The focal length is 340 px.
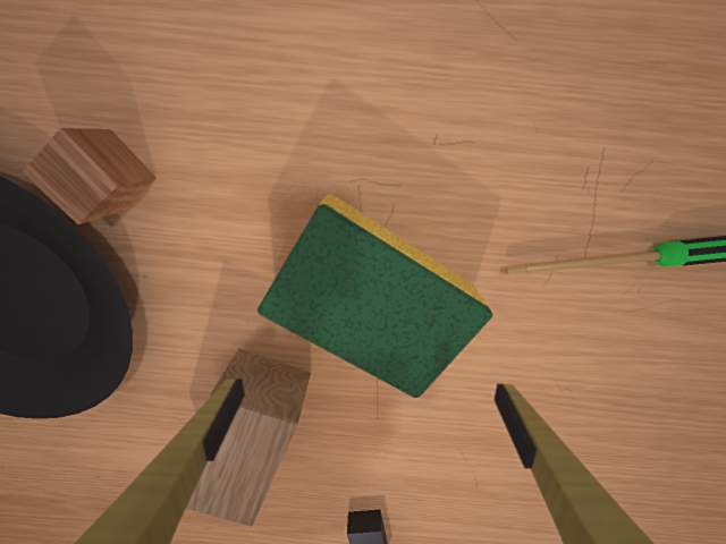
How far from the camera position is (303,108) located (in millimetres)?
156

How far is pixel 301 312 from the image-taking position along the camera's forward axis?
0.521 ft

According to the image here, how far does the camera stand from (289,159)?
16.5 centimetres

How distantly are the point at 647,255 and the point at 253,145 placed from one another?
202 mm

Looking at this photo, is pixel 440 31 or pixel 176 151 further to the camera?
pixel 176 151

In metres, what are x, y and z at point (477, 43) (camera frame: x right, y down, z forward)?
(0.049, -0.098, 0.145)

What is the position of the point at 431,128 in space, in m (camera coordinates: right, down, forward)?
(0.032, -0.067, 0.158)

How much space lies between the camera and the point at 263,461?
0.185 metres

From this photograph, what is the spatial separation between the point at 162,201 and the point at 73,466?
22.5 centimetres

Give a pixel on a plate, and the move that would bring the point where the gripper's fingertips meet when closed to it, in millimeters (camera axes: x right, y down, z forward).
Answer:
(56, 314), offset (-180, -12, 91)

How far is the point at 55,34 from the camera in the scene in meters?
0.147

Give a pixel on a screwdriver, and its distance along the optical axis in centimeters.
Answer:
(659,254), 17.0 centimeters

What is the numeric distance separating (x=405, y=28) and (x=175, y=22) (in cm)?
9.8

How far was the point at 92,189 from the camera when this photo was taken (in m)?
0.144

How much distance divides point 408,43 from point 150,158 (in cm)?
13.3

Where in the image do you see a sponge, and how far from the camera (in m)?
[373,299], 0.155 m

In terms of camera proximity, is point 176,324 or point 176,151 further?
point 176,324

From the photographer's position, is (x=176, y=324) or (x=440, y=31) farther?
(x=176, y=324)

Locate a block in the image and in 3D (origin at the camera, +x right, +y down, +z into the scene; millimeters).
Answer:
(252, 438), at (-58, 88, 178)

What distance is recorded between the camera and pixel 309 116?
15.7 centimetres

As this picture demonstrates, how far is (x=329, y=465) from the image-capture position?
9.57 inches
